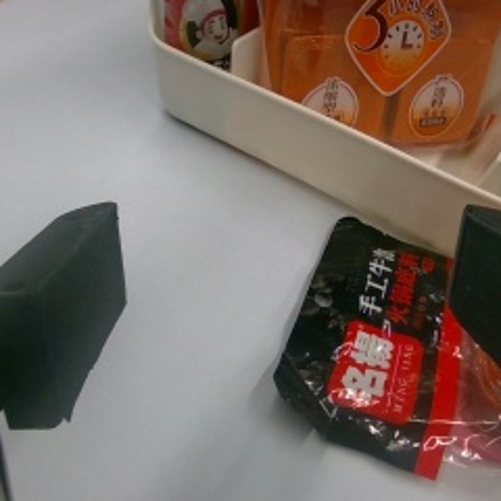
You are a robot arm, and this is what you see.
Q: Can you estimate how wide the red-and-black snack packet actually is (cm)? Tell me briefly.
A: Something like 6.9 cm.
